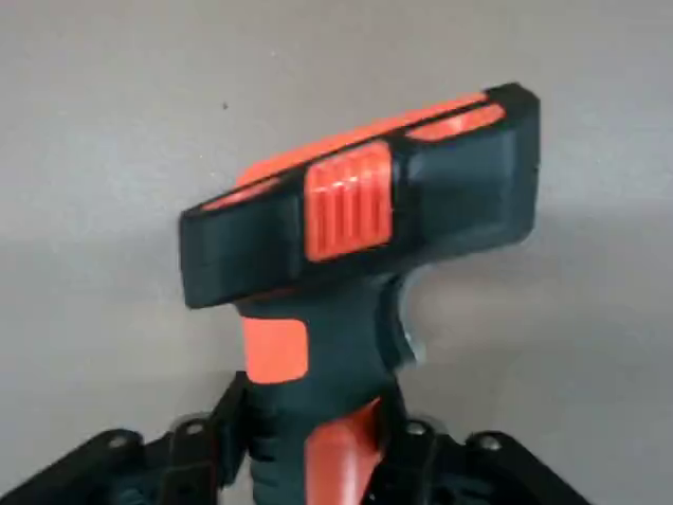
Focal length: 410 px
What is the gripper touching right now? It is holding a black-and-orange handheld device by its handle.
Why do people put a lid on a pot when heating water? A lid keeps heat in, so the water boils sooner.
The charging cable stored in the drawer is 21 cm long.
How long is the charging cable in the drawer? 21 cm
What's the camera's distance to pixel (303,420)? 12.1 centimeters
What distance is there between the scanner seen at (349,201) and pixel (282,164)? 2.7 centimeters
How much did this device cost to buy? I can't tell its price from the photo.
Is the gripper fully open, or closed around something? Closed around something
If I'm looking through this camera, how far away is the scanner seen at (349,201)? 9.5 centimeters
